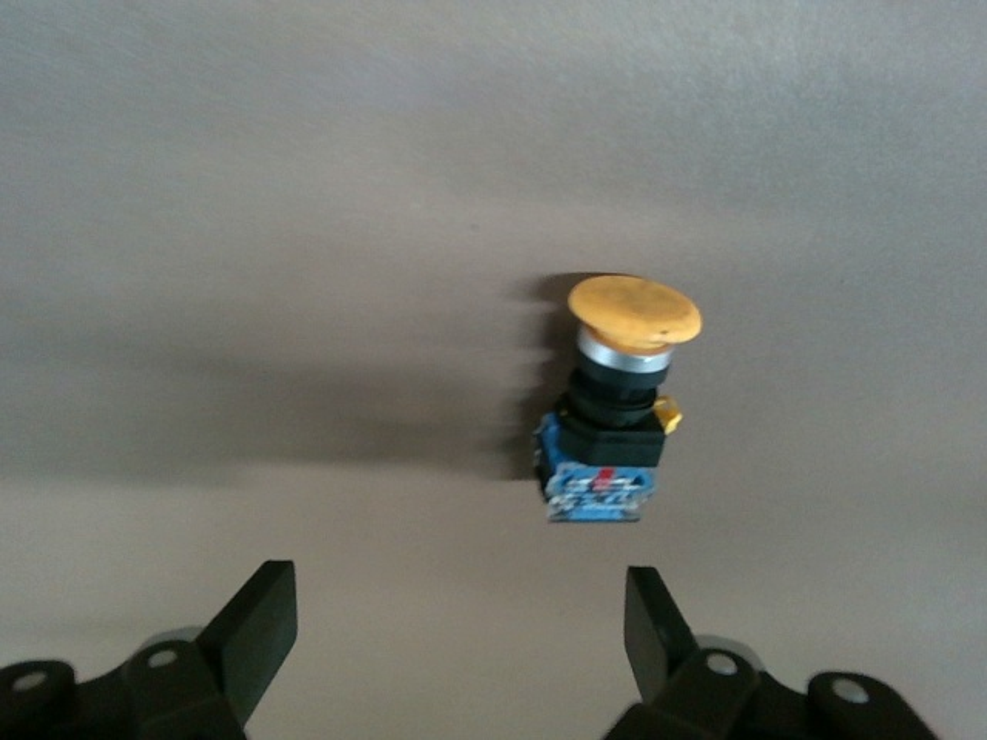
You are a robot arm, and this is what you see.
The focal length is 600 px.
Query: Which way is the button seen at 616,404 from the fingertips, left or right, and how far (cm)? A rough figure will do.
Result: 5 centimeters right
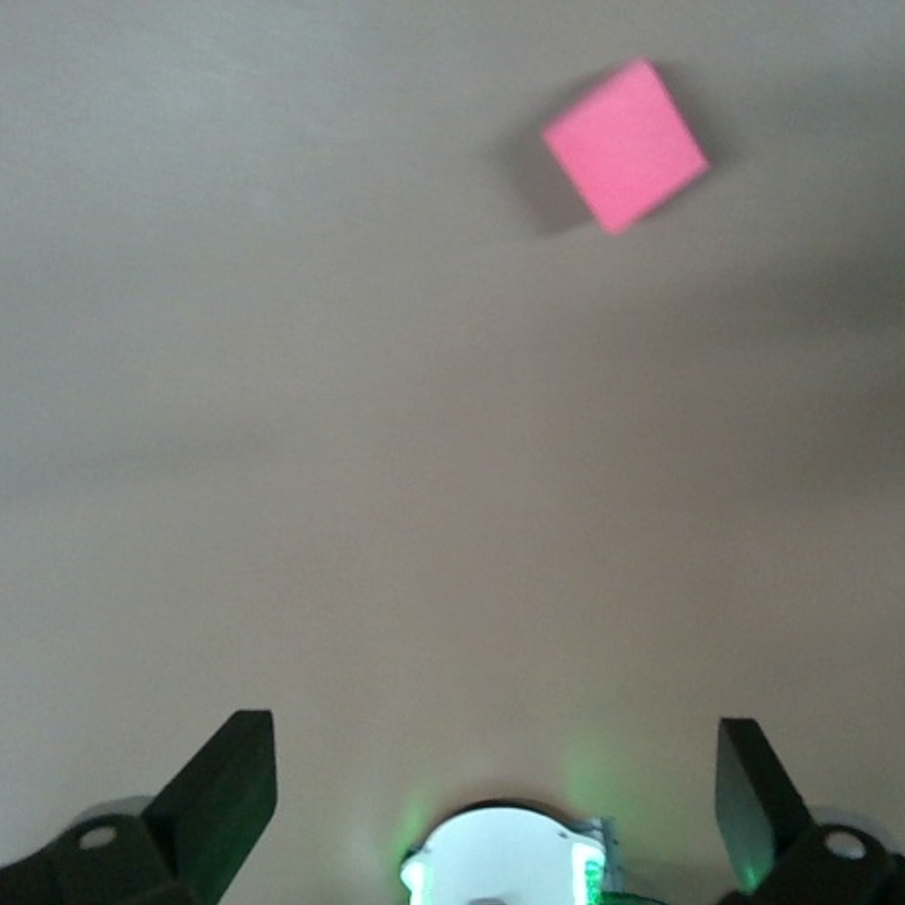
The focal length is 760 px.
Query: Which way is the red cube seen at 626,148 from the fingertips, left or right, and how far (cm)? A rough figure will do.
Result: 5 centimeters right
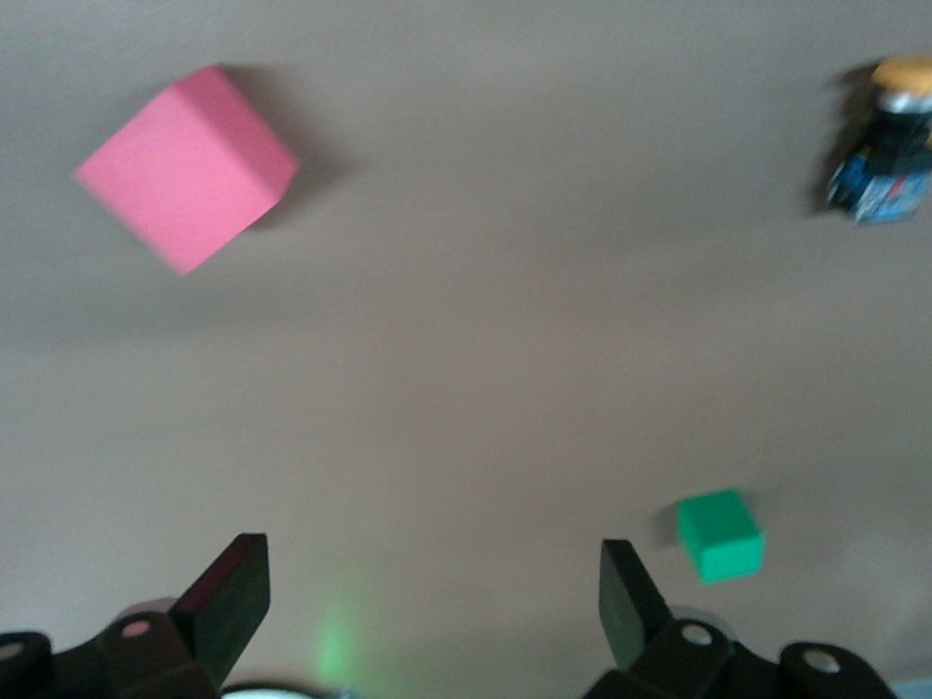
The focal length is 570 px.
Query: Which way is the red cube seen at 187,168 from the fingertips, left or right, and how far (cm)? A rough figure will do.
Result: 11 centimeters left
